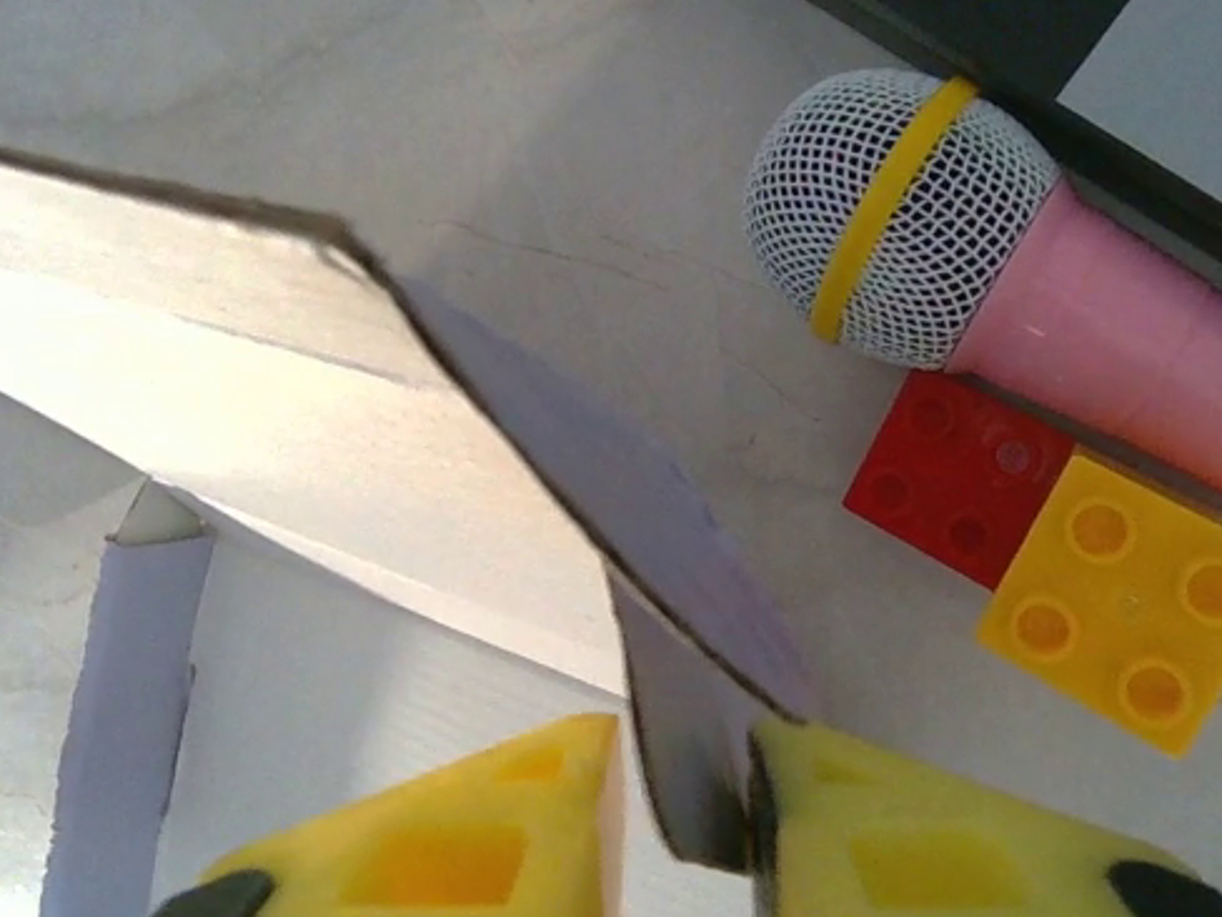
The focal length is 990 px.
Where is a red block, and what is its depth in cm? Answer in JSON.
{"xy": [957, 479], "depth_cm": 18.2}
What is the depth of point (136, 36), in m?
0.29
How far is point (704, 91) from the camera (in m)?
0.22
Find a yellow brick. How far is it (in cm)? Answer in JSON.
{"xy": [1135, 600], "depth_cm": 13.5}
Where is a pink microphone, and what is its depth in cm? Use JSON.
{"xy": [917, 224], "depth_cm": 15.6}
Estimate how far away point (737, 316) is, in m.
0.22
